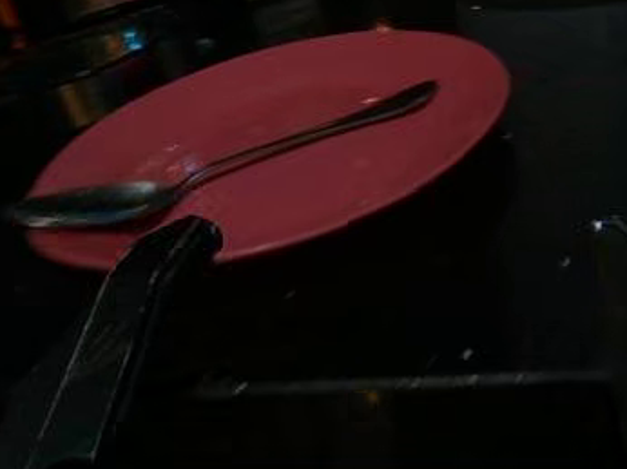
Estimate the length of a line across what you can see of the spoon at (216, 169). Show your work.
Physical size ≈ 16.6 cm
Edge pixels: (24, 226), (417, 110)
Apparent size = sqrt((417 - 24)^2 + (226 - 110)^2) = 410 px
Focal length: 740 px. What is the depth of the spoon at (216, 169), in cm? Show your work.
Depth = focal length * physical size / apparent size = 740 * 16.6 / 410 = 30.0 cm
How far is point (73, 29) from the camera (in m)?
0.53
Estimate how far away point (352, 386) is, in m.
0.20
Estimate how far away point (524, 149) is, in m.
0.27
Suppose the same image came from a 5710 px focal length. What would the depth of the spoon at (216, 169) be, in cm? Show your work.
Depth = focal length * physical size / apparent size = 5710 * 16.6 / 410 = 231.2 cm
